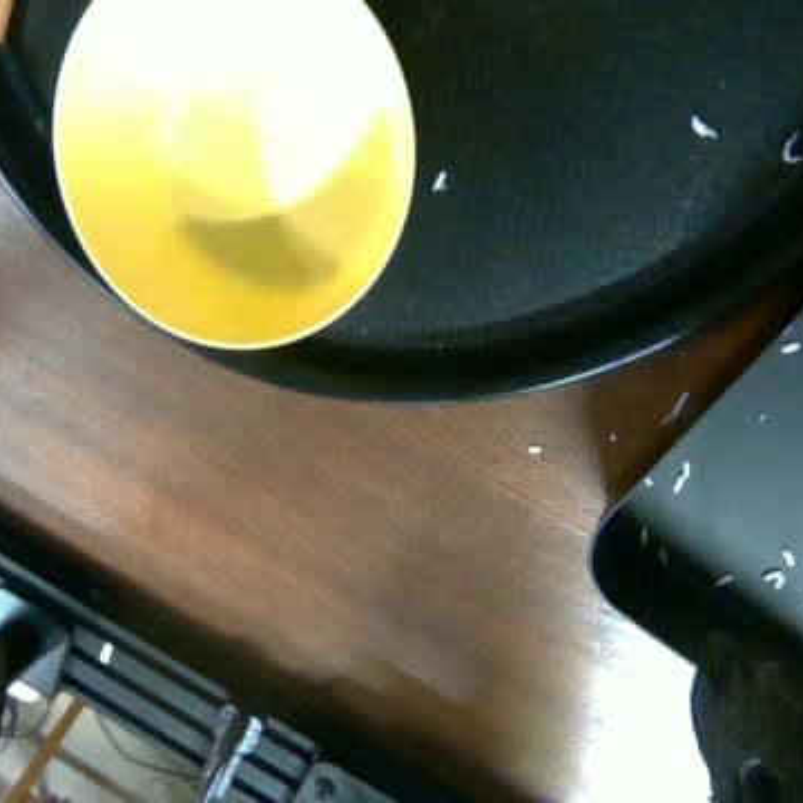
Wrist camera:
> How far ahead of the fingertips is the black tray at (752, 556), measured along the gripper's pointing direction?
About 14.1 cm, forward only.
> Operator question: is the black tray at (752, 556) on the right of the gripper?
yes
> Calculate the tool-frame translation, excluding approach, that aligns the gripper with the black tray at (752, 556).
Go 14.6 cm right and 8.7 cm down.
